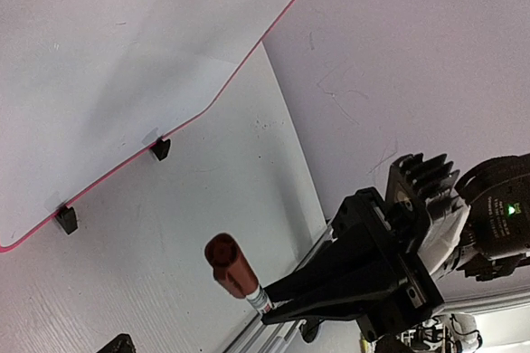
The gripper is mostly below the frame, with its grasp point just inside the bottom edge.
[INFO] gripper lateral delta to the whiteboard at (x=92, y=70): left: 4 inches
[INFO] the whiteboard at (x=92, y=70) camera range: 6 inches
[INFO] Cam-frame fingertip up/down to face the whiteboard at (x=92, y=70): up
